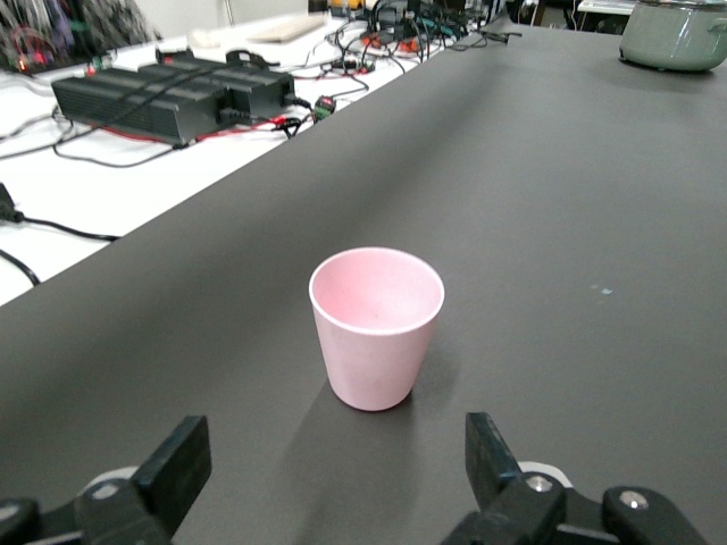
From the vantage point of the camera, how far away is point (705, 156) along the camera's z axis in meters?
0.64

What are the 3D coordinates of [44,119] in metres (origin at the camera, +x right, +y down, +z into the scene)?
(-0.504, -0.247, 0.683)

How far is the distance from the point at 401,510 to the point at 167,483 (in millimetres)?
148

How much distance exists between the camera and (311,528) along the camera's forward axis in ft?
0.73

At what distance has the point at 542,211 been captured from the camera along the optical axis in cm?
49.3

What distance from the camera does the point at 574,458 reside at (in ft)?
0.84

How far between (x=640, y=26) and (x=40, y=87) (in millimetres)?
1346

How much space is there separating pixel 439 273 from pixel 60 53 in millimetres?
1025

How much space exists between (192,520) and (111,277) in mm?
237

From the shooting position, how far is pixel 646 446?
0.26m

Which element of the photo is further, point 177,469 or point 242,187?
point 242,187

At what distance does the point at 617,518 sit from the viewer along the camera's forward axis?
0.09 m

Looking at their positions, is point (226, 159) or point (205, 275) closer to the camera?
point (205, 275)

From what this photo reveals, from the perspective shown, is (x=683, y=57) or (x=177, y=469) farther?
(x=683, y=57)

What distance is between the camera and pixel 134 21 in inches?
53.48

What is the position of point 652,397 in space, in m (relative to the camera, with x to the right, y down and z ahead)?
(0.192, 0.081, 0.293)

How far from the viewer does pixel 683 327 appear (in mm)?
349
